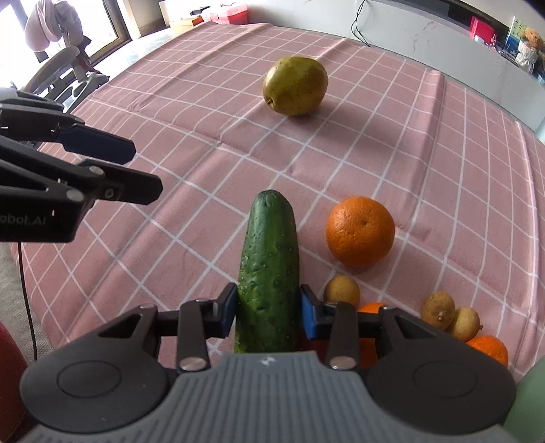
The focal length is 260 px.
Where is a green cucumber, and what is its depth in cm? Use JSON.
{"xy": [268, 269], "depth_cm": 12.7}
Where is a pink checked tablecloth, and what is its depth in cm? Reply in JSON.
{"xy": [170, 102], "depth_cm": 28.5}
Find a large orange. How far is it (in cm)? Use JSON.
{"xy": [360, 231], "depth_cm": 14.5}
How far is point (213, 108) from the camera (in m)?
0.264
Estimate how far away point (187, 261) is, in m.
0.184
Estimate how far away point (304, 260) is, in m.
0.177
